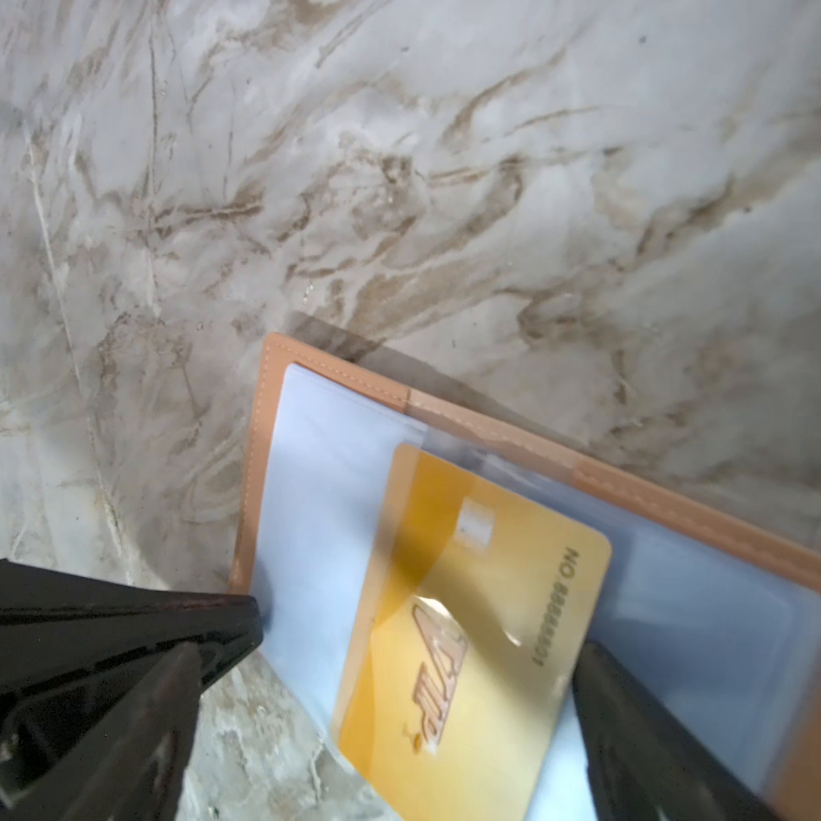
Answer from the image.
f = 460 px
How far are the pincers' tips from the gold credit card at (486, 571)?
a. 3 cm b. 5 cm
a
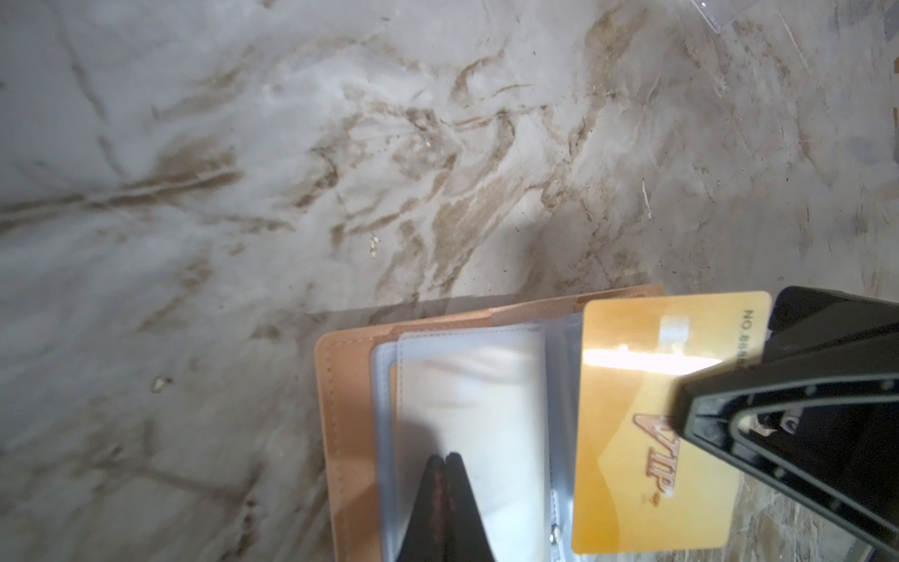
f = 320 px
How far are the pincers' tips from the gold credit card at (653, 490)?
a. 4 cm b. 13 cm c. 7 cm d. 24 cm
c
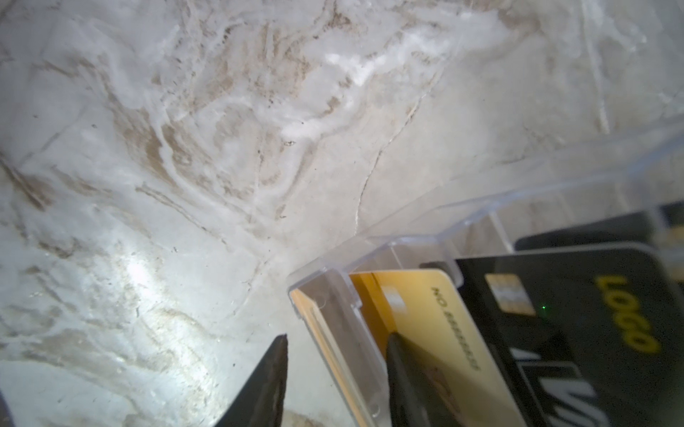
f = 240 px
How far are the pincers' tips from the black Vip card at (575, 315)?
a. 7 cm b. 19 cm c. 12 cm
a
